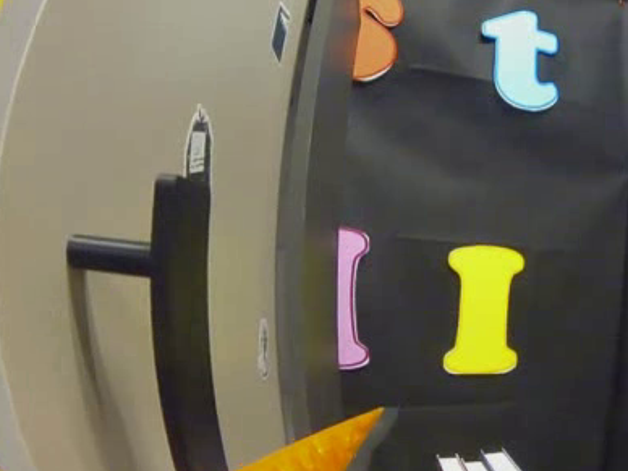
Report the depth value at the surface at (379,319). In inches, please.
It's about 38.6 in away.

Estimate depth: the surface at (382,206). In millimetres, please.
It's about 979 mm away.

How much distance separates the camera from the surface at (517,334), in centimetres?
About 96.4 cm.

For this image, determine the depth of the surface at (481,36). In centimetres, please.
97.8 cm, roughly.

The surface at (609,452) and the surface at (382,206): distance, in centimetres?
Looks like 78.9 cm.

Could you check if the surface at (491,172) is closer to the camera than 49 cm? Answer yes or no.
No

